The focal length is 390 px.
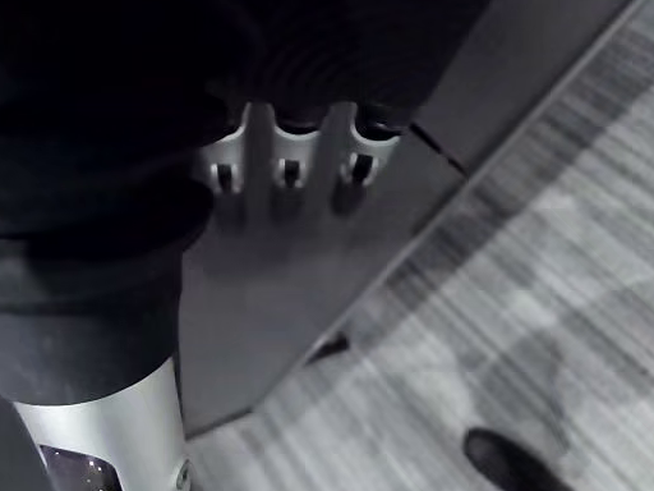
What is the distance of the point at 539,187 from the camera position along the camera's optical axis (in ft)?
1.836

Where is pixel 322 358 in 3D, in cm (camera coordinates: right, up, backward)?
(-0.8, -22.2, -74.2)

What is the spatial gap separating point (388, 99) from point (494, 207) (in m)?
0.562

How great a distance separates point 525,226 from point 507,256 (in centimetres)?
4.6

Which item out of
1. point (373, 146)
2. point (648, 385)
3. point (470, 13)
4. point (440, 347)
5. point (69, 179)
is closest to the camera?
point (69, 179)

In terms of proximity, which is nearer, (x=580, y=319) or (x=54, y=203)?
(x=54, y=203)

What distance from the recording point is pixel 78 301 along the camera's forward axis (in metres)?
0.050

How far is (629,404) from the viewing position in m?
0.496

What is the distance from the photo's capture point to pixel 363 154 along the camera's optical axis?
5.41 inches

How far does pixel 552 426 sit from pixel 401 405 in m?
0.216

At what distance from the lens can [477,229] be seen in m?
0.601

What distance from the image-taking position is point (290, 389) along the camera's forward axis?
0.784 meters

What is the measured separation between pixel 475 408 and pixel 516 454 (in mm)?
79

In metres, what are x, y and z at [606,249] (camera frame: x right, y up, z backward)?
(0.352, -0.007, -0.519)

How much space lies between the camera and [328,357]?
73.4 cm

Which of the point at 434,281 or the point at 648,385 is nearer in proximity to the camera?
the point at 648,385

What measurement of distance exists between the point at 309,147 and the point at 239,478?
3.165 feet

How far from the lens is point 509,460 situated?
56.0 centimetres

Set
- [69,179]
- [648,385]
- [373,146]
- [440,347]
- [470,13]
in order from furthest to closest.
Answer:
[440,347]
[648,385]
[373,146]
[470,13]
[69,179]

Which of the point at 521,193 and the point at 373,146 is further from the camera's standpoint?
the point at 521,193

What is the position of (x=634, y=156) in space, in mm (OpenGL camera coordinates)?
(369, 105, -506)

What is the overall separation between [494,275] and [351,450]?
0.409m

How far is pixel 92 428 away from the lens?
0.058 m
